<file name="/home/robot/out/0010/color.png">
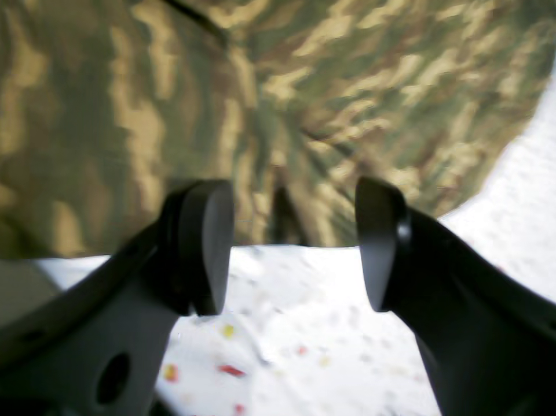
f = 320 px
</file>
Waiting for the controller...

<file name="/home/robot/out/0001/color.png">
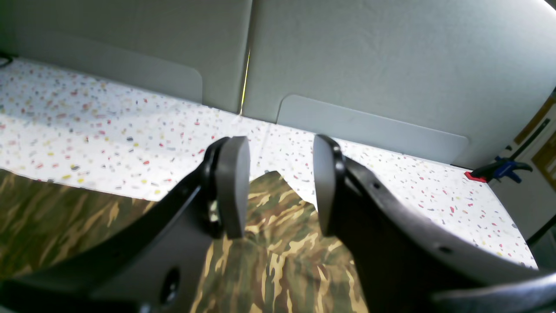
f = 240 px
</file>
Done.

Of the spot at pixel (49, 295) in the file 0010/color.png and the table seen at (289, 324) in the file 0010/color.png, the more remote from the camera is the table seen at (289, 324) in the file 0010/color.png.
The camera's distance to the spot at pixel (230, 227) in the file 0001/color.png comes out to 93 mm.
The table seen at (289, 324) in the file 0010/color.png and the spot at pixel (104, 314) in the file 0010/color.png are 215 mm apart.
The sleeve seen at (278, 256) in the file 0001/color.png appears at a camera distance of 406 mm.
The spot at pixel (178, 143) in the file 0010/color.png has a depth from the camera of 214 mm.
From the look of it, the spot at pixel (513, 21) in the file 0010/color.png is 369 mm from the camera.
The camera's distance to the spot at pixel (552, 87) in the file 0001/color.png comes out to 576 mm.
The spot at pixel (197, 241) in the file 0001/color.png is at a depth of 81 mm.
